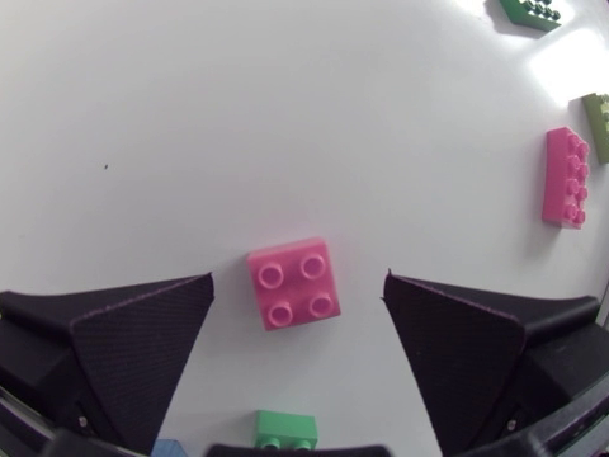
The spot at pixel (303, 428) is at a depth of 124mm.
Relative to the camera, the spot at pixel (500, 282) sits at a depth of 141mm.
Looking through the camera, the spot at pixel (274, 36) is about 118mm away.
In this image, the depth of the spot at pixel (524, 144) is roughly 137mm.
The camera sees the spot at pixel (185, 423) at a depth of 131mm.
